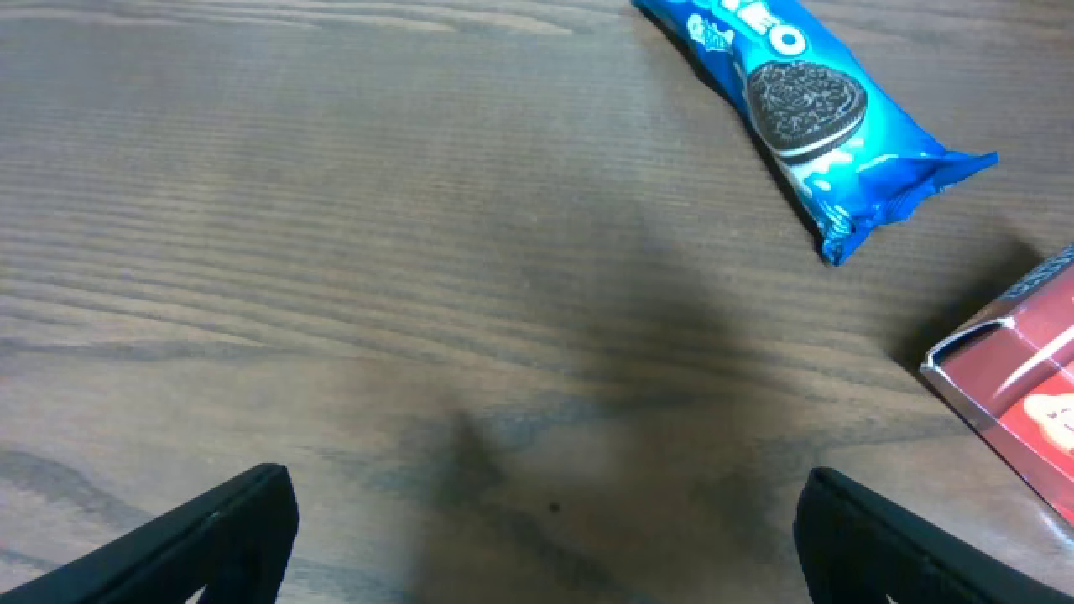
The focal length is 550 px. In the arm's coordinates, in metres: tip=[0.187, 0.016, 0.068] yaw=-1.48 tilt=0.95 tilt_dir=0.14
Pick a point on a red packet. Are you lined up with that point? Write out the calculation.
Red packet: at (997, 368)
Going straight down, the gripper lands at: (553, 537)
Gap right in the picture ≈ 0.122 m
Gap up in the picture ≈ 0.039 m
Picture right, in the arm's axes = (cos(yaw), sin(yaw)) = (cos(-1.48), sin(-1.48)) = (0.091, -0.996)
Picture up, in the arm's axes = (-sin(yaw), cos(yaw)) = (0.996, 0.091)
Move = gap right · picture right + gap up · picture up = 0.122 · (0.091, -0.996) + 0.039 · (0.996, 0.091) = (0.050, -0.118) m
Goal = tip + move = (0.187, 0.016) + (0.050, -0.118) = (0.237, -0.102) m
Distance to move = √(0.050² + (-0.118)²) = 0.128 m
Lined up (within 0.02 m)? 0.128 ≥ 0.02, so no
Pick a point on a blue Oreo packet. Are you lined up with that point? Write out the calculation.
Blue Oreo packet: at (863, 165)
Going straight down, the gripper lands at: (553, 537)
Gap right in the picture ≈ 0.106 m
Gap up in the picture ≈ 0.112 m
Picture right, in the arm's axes = (cos(yaw), sin(yaw)) = (cos(-1.48), sin(-1.48)) = (0.091, -0.996)
Picture up, in the arm's axes = (-sin(yaw), cos(yaw)) = (0.996, 0.091)
Move = gap right · picture right + gap up · picture up = 0.106 · (0.091, -0.996) + 0.112 · (0.996, 0.091) = (0.121, -0.095) m
Goal = tip + move = (0.187, 0.016) + (0.121, -0.095) = (0.308, -0.079) m
Distance to move = √(0.121² + (-0.095)²) = 0.154 m
Lined up (within 0.02 m)? 0.154 ≥ 0.02, so no
